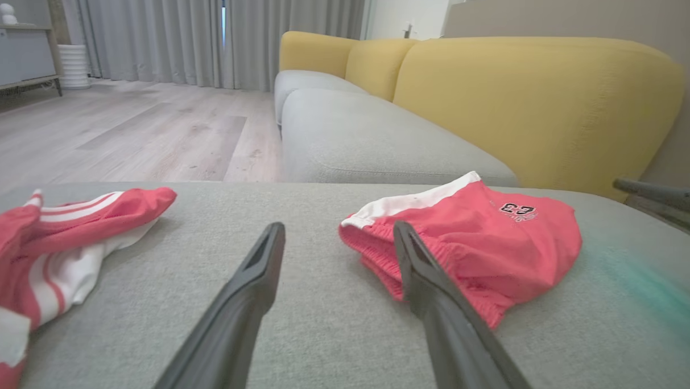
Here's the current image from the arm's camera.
**Question:** camera to the surface at (140,68) distance pls
Measure in feet.
**Answer:** 9.6

**Question:** How far off is the surface at (561,188) from whoever took this picture (feet)?
**Answer:** 2.3

**Question:** what is distance of the surface at (352,33) to the camera
Measure in feet.
**Answer:** 10.8

**Question:** camera to the surface at (479,254) distance pls
Measure in feet.
**Answer:** 0.6

**Question:** Relative to the camera, is the surface at (342,31) nearer than the surface at (561,352)? Write 1 for yes and 0 for no.
**Answer:** 0

**Question:** i need the depth for the surface at (176,10)
Measure in feet.
**Answer:** 9.2

**Question:** How far is the surface at (140,68) away from the surface at (352,33) (feet)?
**Answer:** 7.8

